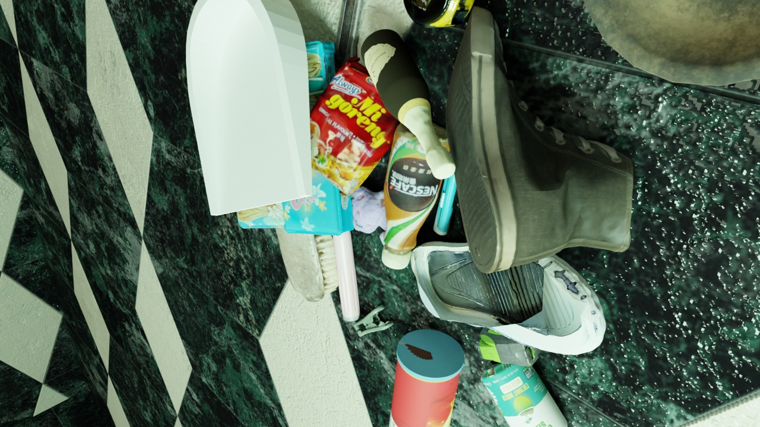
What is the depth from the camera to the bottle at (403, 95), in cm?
51.4
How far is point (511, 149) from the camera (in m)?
0.409
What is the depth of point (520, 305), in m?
0.517
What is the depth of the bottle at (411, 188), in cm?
59.0
